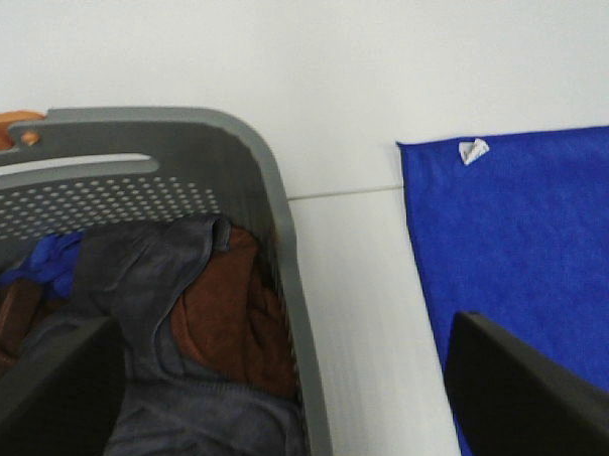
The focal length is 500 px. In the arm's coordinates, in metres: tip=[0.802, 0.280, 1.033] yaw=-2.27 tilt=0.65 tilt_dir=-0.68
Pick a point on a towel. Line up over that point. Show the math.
Towel: pixel (528, 231)
Going straight down, the gripper lands at: (278, 360)
Error right in the image: about 0.216 m
Error up in the image: about 0.113 m
Image right, in the arm's axes = (cos(yaw), sin(yaw)) = (cos(-2.27), sin(-2.27)) = (-0.644, -0.765)
Image up, in the arm's axes = (-sin(yaw), cos(yaw)) = (0.765, -0.644)
Move = error right * image right + error up * image up = 0.216 * (-0.644, -0.765) + 0.113 * (0.765, -0.644) = (-0.053, -0.238) m
New position = tip + move = (0.802, 0.280) + (-0.053, -0.238) = (0.749, 0.042) m
Distance to move = sqrt((-0.053)^2 + (-0.238)^2) = 0.244 m
Lined up to begin with (within 0.02 m)? 0.244 >= 0.02, so no
